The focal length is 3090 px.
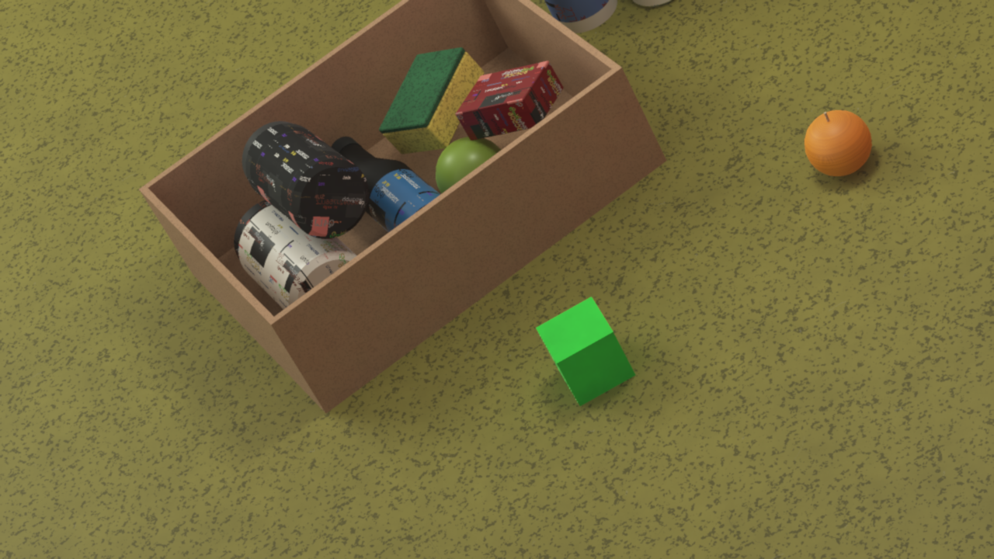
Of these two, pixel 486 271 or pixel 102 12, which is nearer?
pixel 486 271

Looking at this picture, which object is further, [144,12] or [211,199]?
[144,12]

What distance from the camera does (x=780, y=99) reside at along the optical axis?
2905 millimetres

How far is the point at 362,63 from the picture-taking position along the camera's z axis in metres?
3.049

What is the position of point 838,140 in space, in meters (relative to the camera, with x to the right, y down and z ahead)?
(0.304, -0.124, 2.755)

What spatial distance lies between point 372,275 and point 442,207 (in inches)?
3.47

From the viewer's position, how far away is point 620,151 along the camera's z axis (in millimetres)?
2874

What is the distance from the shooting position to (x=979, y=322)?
259.4 cm

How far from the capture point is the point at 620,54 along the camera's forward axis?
3052 millimetres

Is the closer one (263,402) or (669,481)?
(669,481)

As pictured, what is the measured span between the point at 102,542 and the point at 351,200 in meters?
0.387

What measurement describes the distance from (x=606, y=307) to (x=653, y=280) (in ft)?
0.161

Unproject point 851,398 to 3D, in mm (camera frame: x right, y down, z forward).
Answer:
(297, 100, 2589)

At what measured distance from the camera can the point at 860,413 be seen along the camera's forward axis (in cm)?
257.3

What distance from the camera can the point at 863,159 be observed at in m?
2.769

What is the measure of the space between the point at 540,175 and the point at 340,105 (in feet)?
0.990

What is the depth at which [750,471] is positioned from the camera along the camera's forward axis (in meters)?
2.575
